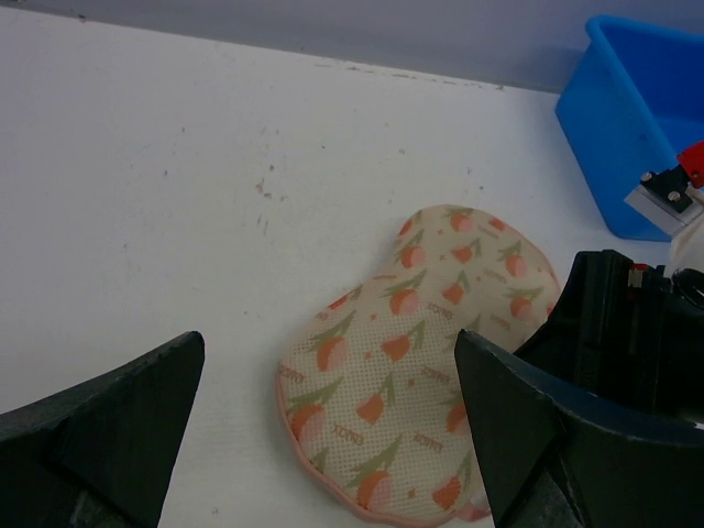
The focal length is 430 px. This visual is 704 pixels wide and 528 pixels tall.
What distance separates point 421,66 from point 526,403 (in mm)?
634

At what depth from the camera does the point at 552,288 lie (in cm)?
41.1

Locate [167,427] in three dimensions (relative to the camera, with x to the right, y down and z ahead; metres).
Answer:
(-0.053, 0.044, 0.118)

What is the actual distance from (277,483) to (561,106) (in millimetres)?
620

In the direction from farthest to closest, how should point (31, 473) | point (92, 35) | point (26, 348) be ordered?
point (92, 35)
point (26, 348)
point (31, 473)

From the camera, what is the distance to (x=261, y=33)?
56.6 cm

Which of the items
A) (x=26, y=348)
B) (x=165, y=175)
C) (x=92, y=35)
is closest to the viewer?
(x=26, y=348)

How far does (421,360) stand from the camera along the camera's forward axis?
334 mm

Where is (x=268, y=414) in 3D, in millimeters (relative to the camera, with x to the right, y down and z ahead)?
(-72, 117, 343)

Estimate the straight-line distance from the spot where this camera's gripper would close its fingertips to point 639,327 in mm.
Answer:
165

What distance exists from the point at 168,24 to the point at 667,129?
30.42 inches

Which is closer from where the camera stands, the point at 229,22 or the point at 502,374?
the point at 502,374

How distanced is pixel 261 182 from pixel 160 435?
1.207 ft

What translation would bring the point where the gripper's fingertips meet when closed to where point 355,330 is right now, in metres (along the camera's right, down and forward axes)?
(0.006, 0.026, 0.196)

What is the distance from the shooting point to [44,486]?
7.0 cm

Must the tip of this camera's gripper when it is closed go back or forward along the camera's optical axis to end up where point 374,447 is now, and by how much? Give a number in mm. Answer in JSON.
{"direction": "forward", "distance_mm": 154}

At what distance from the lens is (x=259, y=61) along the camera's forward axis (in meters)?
0.55

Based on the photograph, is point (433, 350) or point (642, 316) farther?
point (433, 350)

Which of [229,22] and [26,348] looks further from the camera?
[229,22]

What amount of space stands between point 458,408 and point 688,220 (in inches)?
7.53

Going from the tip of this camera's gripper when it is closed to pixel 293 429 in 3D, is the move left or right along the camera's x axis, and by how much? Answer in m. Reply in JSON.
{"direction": "left", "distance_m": 0.039}

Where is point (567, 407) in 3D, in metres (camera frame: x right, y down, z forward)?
(0.041, 0.027, 0.083)

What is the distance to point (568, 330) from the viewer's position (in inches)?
8.95

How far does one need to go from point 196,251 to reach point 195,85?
226 mm

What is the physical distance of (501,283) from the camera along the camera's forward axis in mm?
391

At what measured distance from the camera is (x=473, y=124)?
58.7 cm

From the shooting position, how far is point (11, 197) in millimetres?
377
